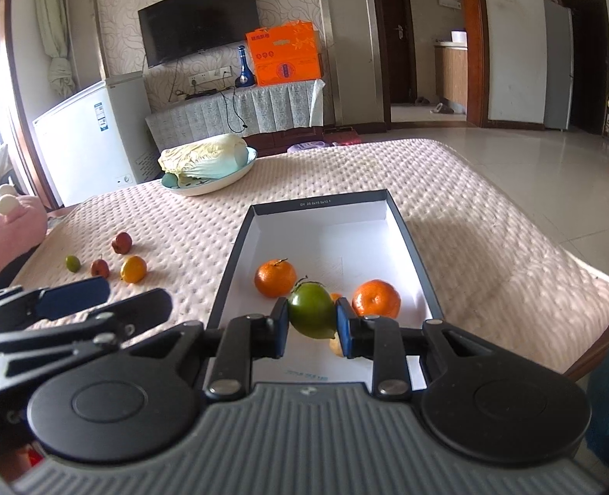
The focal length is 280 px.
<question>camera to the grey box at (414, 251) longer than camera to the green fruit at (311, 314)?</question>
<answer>yes</answer>
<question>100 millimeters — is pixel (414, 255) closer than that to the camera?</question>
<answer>no</answer>
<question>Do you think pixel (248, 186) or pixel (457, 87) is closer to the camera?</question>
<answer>It looks like pixel (248, 186) is nearer.</answer>
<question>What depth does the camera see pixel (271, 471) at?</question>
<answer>36 millimeters or so.</answer>
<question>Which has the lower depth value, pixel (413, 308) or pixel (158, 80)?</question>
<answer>Looks like pixel (413, 308).</answer>
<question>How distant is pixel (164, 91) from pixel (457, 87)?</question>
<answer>Just about 2877 millimeters.</answer>
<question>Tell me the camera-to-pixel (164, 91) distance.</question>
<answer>Roughly 1858 millimeters from the viewpoint.</answer>
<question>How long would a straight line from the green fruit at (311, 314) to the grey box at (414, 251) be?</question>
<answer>Straight line: 145 millimeters.</answer>
